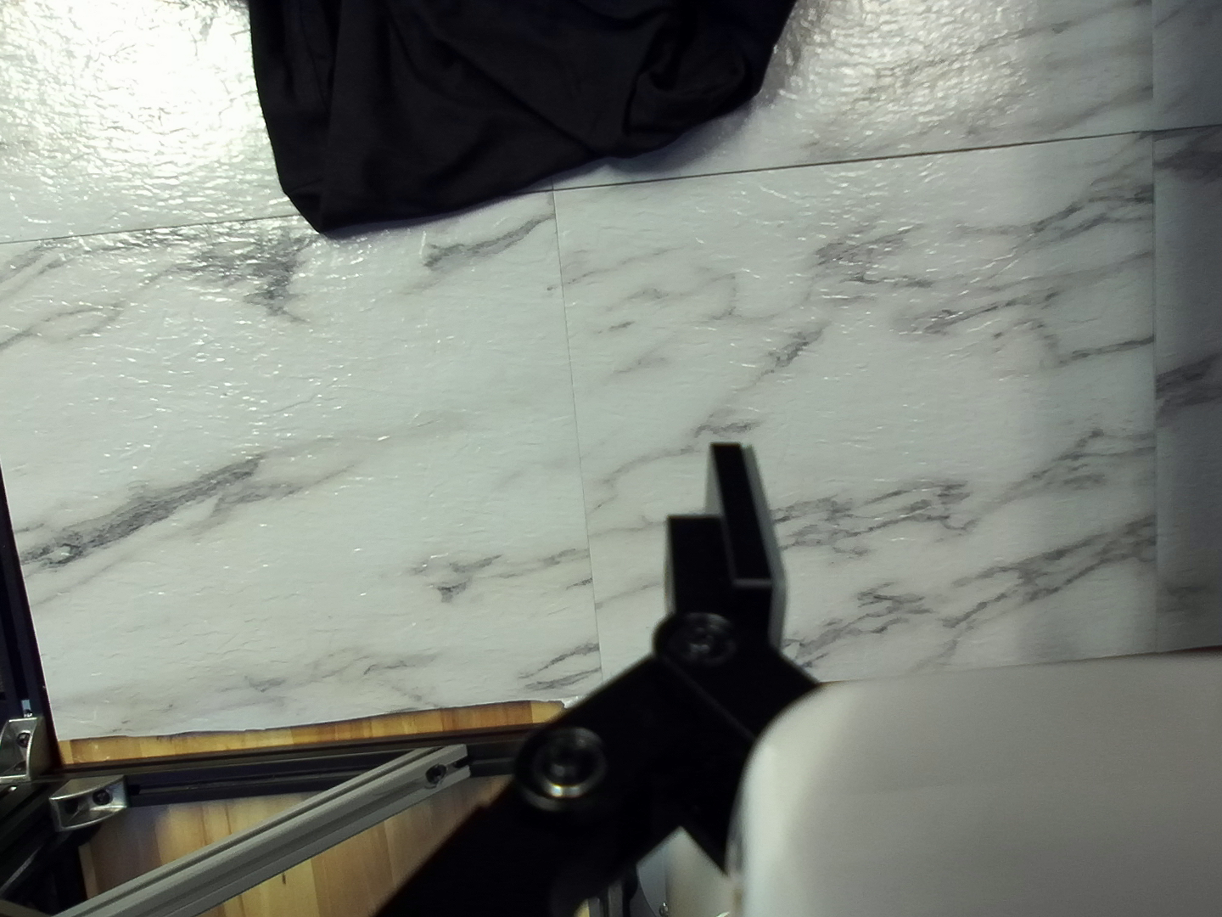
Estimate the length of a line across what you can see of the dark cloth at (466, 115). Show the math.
True size ≈ 22.3 cm
Opposite edges: (265, 115), (715, 115)
Size in the image = 715 - 265 = 450 px
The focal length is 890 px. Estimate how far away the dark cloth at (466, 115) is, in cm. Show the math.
Distance from the camera = focal length × true size / size in the image = 890 × 22.3 / 450 = 44.1 cm
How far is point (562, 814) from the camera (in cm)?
9.2
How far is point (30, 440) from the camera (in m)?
0.47
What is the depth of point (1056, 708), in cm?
7.6
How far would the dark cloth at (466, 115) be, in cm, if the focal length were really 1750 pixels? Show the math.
Distance from the camera = focal length × true size / size in the image = 1750 × 22.3 / 450 = 86.7 cm
